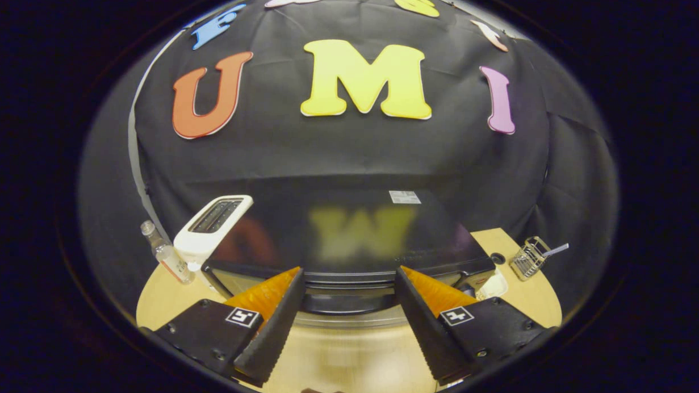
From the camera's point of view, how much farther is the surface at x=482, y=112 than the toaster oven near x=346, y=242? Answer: Around 21.5 centimetres.
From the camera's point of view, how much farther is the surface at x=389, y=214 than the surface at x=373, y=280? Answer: Around 10.4 centimetres.
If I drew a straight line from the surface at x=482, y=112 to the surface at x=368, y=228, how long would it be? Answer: Around 57.2 centimetres.
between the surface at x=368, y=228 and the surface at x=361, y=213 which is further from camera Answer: The surface at x=361, y=213.
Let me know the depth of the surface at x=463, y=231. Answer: Around 20.0 centimetres.
